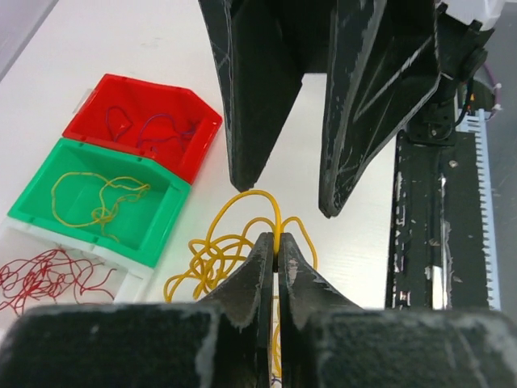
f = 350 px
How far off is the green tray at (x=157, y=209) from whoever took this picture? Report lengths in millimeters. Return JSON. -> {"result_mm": 448}
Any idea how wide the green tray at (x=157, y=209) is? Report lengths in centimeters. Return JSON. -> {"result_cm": 11.9}
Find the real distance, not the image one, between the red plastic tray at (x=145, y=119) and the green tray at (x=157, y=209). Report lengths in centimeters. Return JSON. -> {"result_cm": 19.1}
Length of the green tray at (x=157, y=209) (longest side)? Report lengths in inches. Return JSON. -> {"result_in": 7.2}
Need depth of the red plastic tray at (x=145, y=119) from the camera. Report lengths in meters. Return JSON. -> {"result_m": 0.562}
